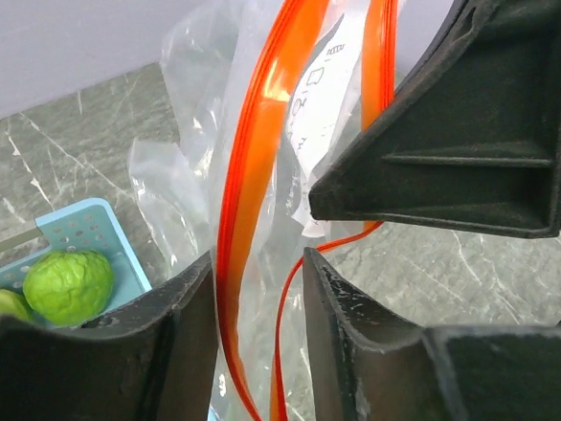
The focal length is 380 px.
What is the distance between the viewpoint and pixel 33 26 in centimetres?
51.8

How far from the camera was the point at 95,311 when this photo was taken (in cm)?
34.8

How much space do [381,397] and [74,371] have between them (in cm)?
4.0

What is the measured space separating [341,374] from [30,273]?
34.6 cm

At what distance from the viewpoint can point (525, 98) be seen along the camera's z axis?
0.11 m

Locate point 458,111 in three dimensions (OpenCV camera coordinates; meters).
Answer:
(0.054, -0.030, 0.114)

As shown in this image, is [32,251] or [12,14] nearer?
[32,251]

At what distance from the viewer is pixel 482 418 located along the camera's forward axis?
0.112 ft

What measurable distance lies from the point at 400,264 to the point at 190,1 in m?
0.56

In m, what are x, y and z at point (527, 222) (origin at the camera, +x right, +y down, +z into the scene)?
(0.075, 0.004, 0.113)

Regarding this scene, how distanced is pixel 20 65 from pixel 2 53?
0.03 m

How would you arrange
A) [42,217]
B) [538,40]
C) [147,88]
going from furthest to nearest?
[147,88]
[42,217]
[538,40]

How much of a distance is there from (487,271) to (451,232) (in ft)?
0.19

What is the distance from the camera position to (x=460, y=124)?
116 mm

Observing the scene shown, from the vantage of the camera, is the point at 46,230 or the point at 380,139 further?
the point at 46,230

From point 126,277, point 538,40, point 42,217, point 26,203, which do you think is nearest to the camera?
point 538,40

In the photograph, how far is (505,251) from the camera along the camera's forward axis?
44.2cm

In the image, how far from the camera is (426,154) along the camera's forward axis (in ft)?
0.40

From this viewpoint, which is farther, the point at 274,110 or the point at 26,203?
the point at 26,203

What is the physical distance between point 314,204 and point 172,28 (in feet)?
2.08

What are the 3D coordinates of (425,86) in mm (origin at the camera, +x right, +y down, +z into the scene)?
(43, -37, 110)

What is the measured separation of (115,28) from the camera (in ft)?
1.94

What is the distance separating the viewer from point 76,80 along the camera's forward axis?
23.75 inches
